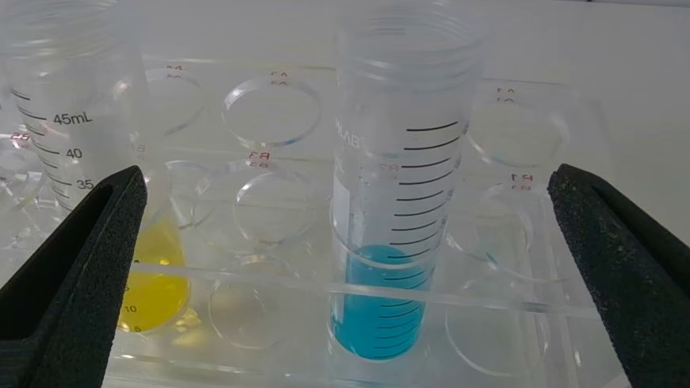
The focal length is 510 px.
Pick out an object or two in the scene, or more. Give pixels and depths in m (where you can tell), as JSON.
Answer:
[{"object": "blue-pigment tube", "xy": [396, 232], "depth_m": 0.126}, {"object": "yellow-liquid tube", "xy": [78, 176], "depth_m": 0.124}, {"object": "clear rack", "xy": [527, 382]}]

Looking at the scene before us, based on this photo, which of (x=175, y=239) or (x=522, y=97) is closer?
(x=175, y=239)

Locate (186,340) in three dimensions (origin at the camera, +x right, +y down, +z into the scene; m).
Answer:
(-0.059, 0.055, 0.187)

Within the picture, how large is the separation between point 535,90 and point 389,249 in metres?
0.191

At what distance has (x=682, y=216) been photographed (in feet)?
0.778

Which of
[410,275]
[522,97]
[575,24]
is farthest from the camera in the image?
[575,24]

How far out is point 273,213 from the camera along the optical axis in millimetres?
225

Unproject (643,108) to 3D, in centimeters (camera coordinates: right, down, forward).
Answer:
(15.8, -4.5, 28.0)

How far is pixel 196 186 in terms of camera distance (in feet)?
0.760

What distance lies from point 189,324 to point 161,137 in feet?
0.347

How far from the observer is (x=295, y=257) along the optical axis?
8.31 inches

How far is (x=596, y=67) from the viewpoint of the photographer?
0.299m

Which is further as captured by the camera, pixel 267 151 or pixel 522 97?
pixel 522 97

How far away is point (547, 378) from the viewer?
0.186m

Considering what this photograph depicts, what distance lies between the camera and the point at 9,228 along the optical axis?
21.3cm

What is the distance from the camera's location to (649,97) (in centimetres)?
28.6

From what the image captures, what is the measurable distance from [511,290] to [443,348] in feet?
0.124

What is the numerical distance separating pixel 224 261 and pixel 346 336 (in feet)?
0.220
